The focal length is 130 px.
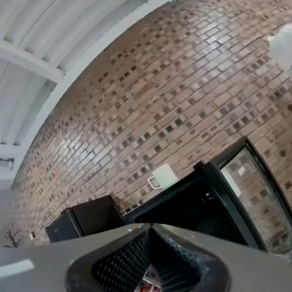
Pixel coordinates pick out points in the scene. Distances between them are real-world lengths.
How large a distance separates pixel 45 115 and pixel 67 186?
0.970 m

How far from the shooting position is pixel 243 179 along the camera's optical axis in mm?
437

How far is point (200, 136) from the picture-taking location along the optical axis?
78.8 centimetres

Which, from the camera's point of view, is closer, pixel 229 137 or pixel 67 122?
pixel 229 137

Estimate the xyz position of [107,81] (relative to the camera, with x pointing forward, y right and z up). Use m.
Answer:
(1.128, -0.341, 0.564)

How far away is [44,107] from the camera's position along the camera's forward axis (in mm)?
1518

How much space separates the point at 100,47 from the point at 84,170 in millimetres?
1238

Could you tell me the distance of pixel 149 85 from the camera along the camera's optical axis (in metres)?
0.964

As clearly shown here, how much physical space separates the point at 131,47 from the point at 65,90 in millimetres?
854

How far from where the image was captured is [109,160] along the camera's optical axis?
102.2cm

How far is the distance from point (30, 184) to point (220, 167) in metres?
2.264

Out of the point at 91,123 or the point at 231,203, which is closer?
the point at 231,203

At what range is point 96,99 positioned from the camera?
1152 millimetres

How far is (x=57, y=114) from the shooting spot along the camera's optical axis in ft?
4.519

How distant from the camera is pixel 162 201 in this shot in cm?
44.2

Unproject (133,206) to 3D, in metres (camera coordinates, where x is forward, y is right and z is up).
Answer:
(0.906, -0.090, -0.430)

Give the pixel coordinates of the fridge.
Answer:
[197, 201]

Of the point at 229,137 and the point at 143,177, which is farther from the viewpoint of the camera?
the point at 143,177
